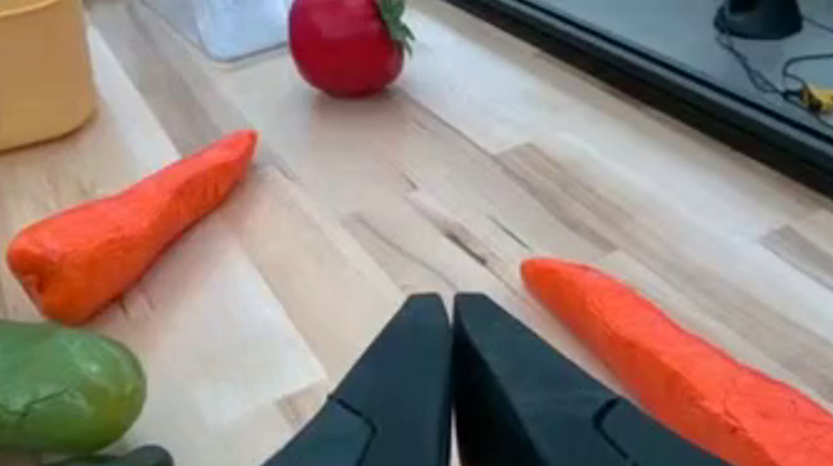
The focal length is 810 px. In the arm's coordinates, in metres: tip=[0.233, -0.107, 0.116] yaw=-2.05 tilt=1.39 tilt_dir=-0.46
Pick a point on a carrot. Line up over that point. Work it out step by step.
Carrot: at (714, 399)
Going straight down, the gripper lands: below the picture
Error right in the picture ≈ 0.076 m
Error up in the picture ≈ 0.079 m
Picture right, in the arm's axes = (cos(yaw), sin(yaw)) = (cos(-2.05), sin(-2.05)) = (-0.461, -0.887)
Picture up, in the arm's axes = (-sin(yaw), cos(yaw)) = (0.887, -0.461)
Move = error right × picture right + error up × picture up = 0.076 × (-0.461, -0.887) + 0.079 × (0.887, -0.461) = (0.035, -0.104) m
Target = tip + move = (0.233, -0.107) + (0.035, -0.104) = (0.268, -0.211) m
Length of the move = √(0.035² + (-0.104)²) = 0.110 m
Lined up before the move (within 0.02 m)? 0.110 ≥ 0.02, so no
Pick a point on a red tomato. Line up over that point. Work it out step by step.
Red tomato: at (347, 28)
Going straight down, the gripper lands: below the picture
Error right in the picture ≈ -0.032 m
Error up in the picture ≈ 0.331 m
Picture right, in the arm's axes = (cos(yaw), sin(yaw)) = (cos(-2.05), sin(-2.05)) = (-0.461, -0.887)
Picture up, in the arm's axes = (-sin(yaw), cos(yaw)) = (0.887, -0.461)
Move = error right × picture right + error up × picture up = -0.032 × (-0.461, -0.887) + 0.331 × (0.887, -0.461) = (0.308, -0.124) m
Target = tip + move = (0.233, -0.107) + (0.308, -0.124) = (0.541, -0.231) m
Length of the move = √(0.308² + (-0.124)²) = 0.332 m
Lined up before the move (within 0.02 m)? 0.332 ≥ 0.02, so no
